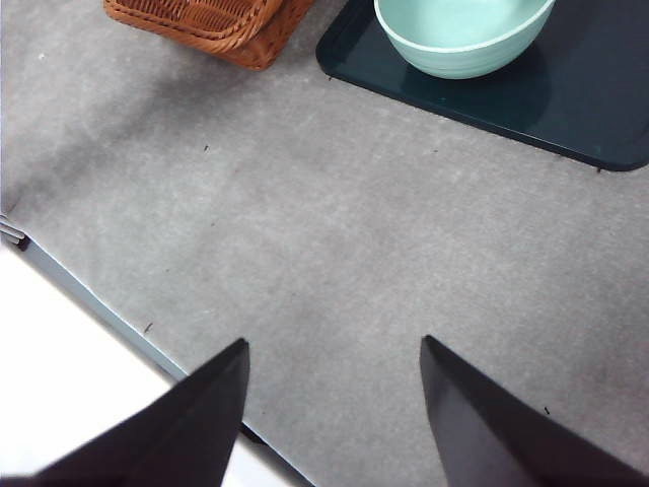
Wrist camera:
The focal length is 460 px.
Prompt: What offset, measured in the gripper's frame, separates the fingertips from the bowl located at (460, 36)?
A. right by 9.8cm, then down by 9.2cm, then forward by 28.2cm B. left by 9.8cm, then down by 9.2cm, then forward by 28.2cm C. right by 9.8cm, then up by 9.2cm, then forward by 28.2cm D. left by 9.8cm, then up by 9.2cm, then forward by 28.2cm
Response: C

